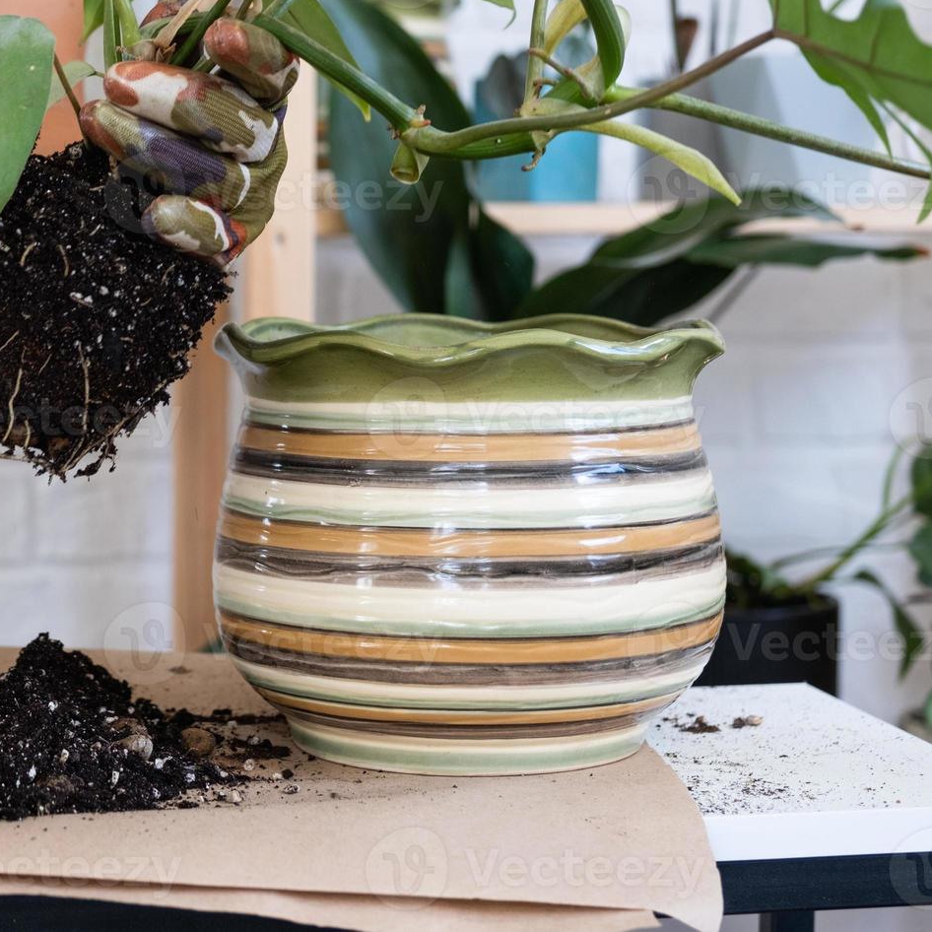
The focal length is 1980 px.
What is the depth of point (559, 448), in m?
0.841
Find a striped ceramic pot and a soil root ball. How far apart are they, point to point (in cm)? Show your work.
Striped ceramic pot: pixel (471, 537), depth ≈ 83.4 cm
Soil root ball: pixel (37, 309), depth ≈ 82.1 cm
Offset across the image ≈ 20.5 cm
Depth offset = 83.4 - 82.1 = 1.3 cm
Straight-line distance = √(offset across the image² + depth offset²) = √(20.5² + 1.3²) = 20.5 cm
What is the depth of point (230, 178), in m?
0.862
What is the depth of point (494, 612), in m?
0.830
